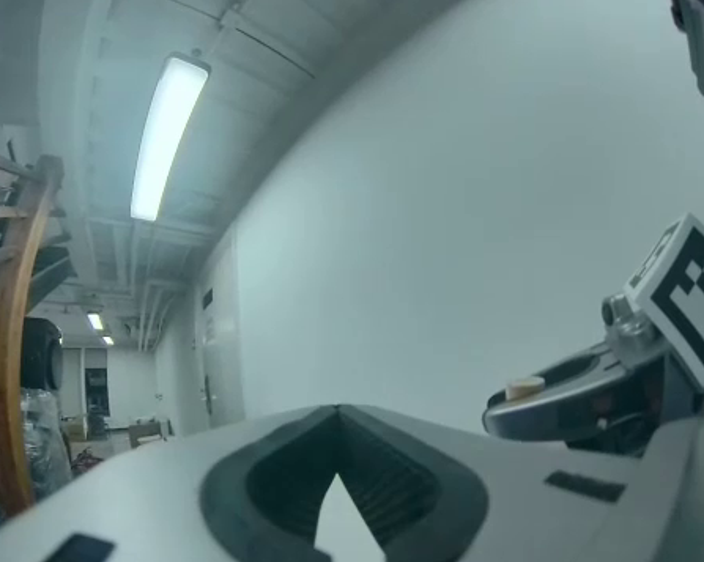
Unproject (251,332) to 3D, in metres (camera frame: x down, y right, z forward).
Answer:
(0.207, -0.400, 0.881)

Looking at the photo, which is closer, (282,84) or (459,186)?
(459,186)

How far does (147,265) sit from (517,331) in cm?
196.7

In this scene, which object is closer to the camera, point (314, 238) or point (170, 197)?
point (314, 238)

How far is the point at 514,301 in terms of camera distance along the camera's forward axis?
41.8cm

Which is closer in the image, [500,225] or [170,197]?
[500,225]

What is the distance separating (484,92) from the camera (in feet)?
1.448

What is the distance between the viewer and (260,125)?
93.2 centimetres

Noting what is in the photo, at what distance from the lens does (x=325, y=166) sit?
698 mm

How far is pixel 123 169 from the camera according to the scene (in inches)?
30.98

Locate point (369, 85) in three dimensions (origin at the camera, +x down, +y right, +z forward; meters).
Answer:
(-0.600, 0.062, 0.619)

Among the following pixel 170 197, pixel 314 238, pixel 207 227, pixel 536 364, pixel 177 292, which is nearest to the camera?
pixel 536 364

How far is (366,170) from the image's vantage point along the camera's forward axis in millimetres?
617

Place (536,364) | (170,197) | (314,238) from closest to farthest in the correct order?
(536,364), (314,238), (170,197)

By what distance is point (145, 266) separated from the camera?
131.7cm

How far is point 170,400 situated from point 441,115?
2.527 metres

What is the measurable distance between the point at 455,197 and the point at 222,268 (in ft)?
3.334

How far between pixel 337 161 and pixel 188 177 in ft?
2.725

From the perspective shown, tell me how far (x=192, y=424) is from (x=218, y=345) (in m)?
0.844

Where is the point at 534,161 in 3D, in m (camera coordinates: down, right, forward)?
(-0.243, 0.371, 0.395)

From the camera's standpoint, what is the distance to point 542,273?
0.390 m

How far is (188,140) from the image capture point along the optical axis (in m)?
0.824

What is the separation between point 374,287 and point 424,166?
31.7 centimetres
